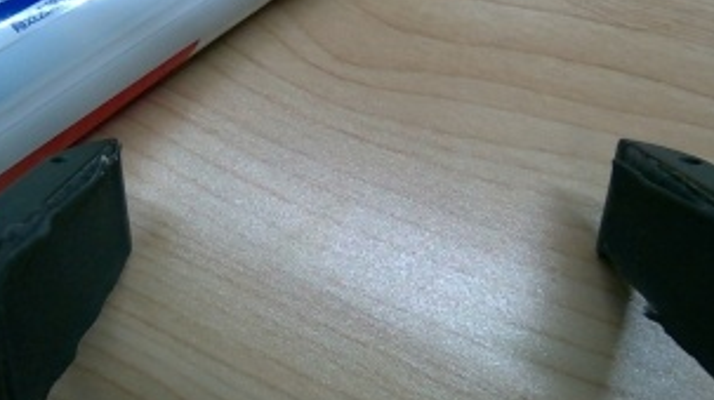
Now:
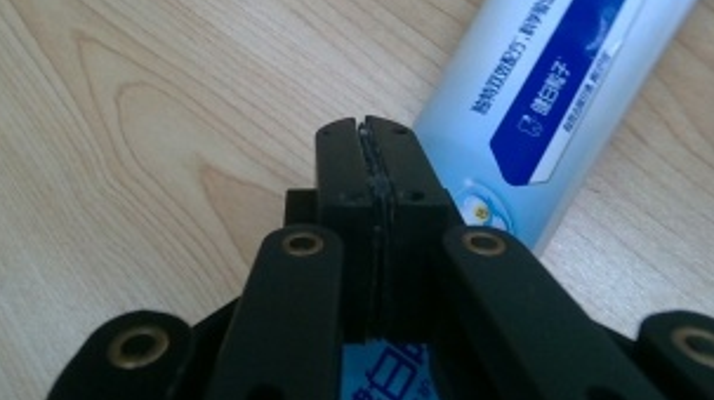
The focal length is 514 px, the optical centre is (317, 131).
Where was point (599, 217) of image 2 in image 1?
[224, 160]
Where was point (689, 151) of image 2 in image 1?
[310, 66]
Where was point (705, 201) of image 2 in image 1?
[333, 112]
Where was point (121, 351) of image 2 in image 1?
on the gripper
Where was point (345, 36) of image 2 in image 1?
out of view
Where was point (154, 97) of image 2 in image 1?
out of view
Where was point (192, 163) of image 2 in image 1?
out of view
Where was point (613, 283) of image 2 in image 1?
[247, 231]
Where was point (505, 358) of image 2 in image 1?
on the gripper
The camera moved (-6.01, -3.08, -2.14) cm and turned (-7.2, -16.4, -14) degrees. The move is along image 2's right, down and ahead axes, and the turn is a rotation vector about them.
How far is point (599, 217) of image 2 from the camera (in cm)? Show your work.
In image 1: (224, 160)
Lens distortion: small
With the camera's turn undone = (224, 160) rotated by (7.2, 16.4, 14) degrees = (375, 90)
Disparity in x = 375 - 599 = -224 px
Pixels from centre = 375 - 317 = 58 px
Depth = (focal length * move right - pixels from centre * move ahead) / disparity = (514 * (-6.01) - 58 * (-2.14)) / (-224) = (-3089.14 - (-124.12)) / (-224) = -2965.02 / (-224) = 13.2 cm
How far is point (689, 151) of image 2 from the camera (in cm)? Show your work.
In image 1: (310, 66)
Lens distortion: small
With the camera's turn undone = (310, 66) rotated by (7.2, 16.4, 14) degrees = (487, 14)
Disparity in x = 487 - 689 = -202 px
Pixels from centre = 487 - 317 = 170 px
Depth = (focal length * move right - pixels from centre * move ahead) / disparity = (514 * (-6.01) - 170 * (-2.14)) / (-202) = (-3089.14 - (-363.8)) / (-202) = -2725.34 / (-202) = 13.5 cm
